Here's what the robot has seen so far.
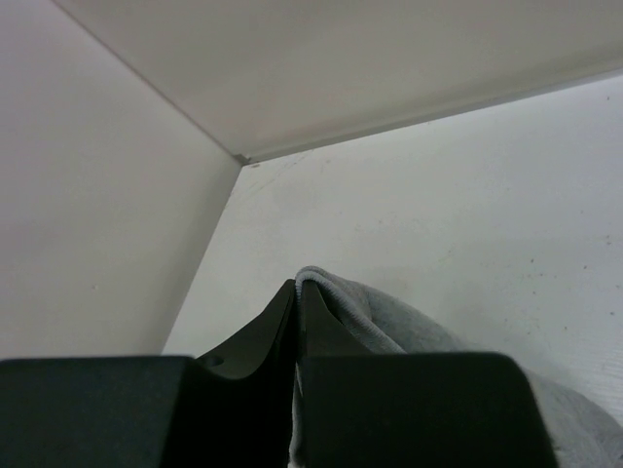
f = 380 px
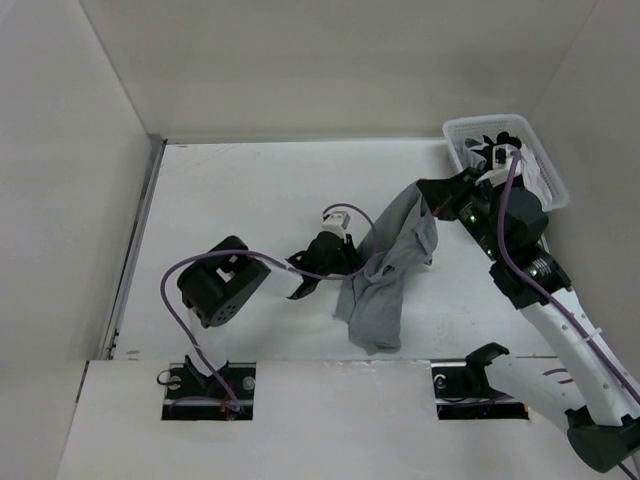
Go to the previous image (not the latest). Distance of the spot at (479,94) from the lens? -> 61.2 cm
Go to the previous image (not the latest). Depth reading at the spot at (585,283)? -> 40.5 cm
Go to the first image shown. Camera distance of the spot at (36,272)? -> 70.2 cm
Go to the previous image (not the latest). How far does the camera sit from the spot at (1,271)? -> 66.1 cm
